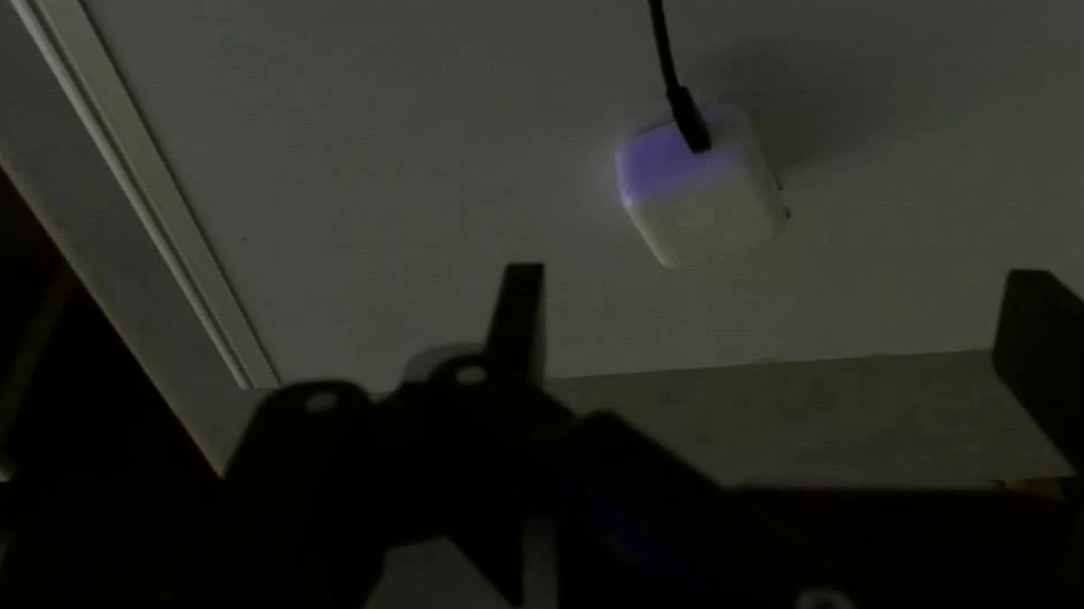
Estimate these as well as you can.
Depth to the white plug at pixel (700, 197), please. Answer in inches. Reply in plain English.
The range from the camera to the white plug at pixel (700, 197) is 10.4 inches.
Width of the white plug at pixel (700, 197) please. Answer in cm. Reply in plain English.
Side to side, the width of the white plug at pixel (700, 197) is about 4.6 centimeters.
